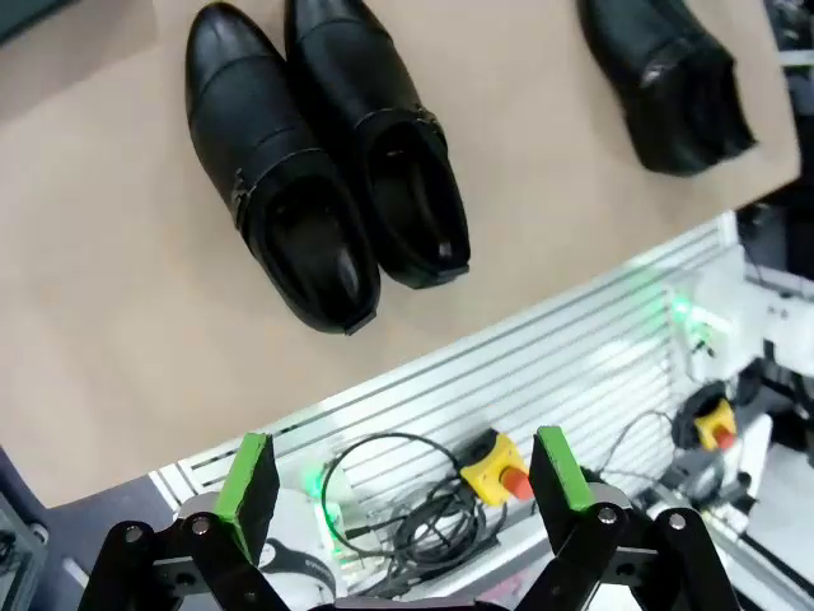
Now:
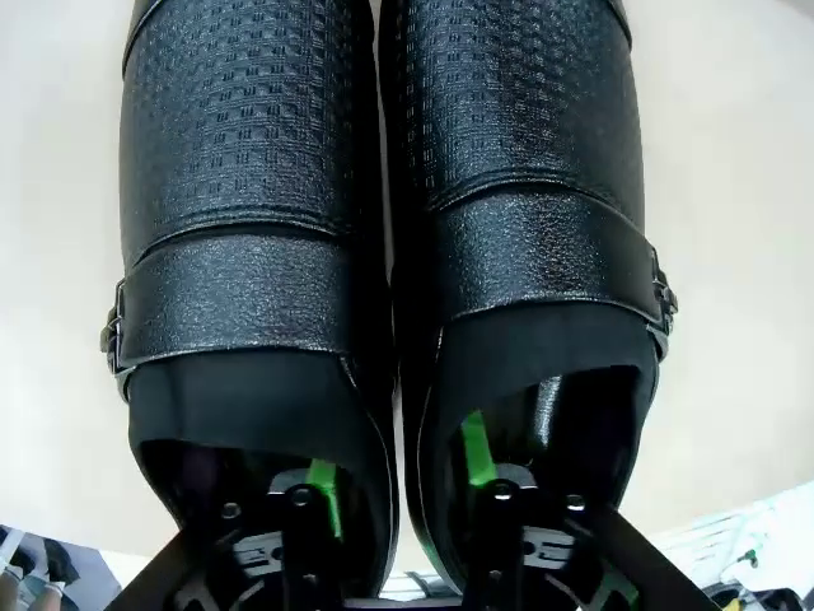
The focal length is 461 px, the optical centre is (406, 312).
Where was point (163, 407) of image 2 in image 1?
[271, 190]
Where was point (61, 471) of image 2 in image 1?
[172, 377]
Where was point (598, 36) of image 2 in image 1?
[372, 43]
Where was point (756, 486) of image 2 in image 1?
[619, 248]
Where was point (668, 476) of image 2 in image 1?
[536, 247]
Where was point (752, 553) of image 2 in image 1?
[702, 347]
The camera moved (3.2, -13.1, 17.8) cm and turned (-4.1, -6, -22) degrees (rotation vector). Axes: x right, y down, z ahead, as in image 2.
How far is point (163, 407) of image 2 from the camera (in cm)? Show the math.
In image 1: (271, 190)
Lens distortion: too large to triangulate
Estimated depth ~ 8.3 cm
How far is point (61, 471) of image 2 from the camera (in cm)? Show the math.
In image 1: (172, 377)
Lens distortion: too large to triangulate
Estimated depth ~ 19.7 cm
